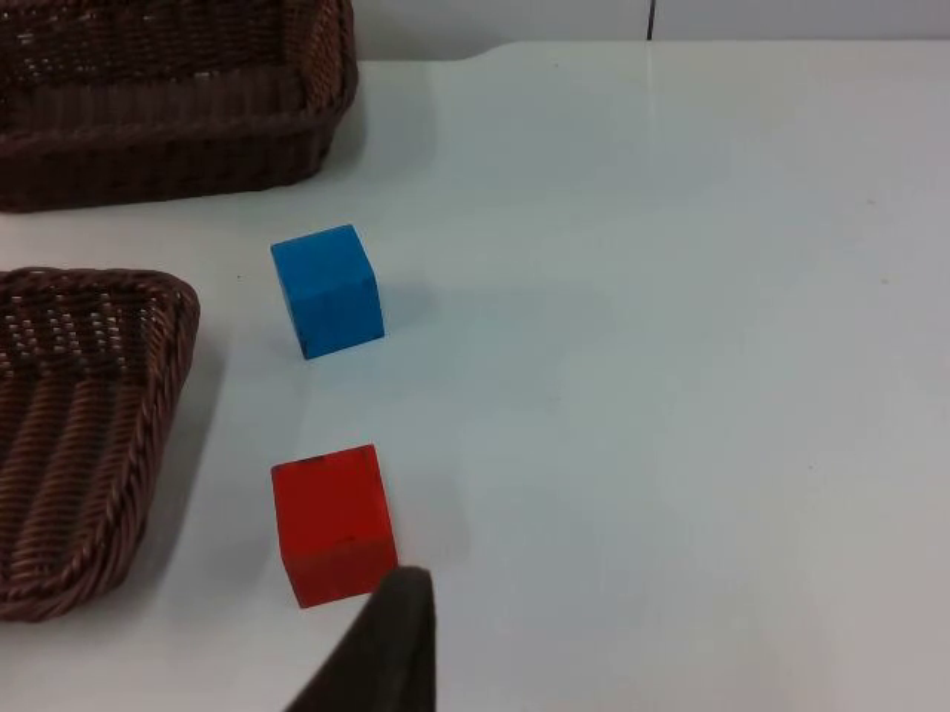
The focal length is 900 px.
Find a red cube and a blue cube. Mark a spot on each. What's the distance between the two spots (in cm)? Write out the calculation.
Red cube: pixel (336, 521), depth ~ 39.0 cm
Blue cube: pixel (325, 289), depth ~ 48.0 cm
Difference across the image ~ 11.1 cm
Depth difference = 48.0 - 39.0 = 9.0 cm
Total distance = sqrt(difference across the image**2 + depth difference**2) = sqrt(11.1**2 + 9.0**2) = 14.3 cm
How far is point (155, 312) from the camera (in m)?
0.468
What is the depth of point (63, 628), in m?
0.417
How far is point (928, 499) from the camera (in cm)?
44.2
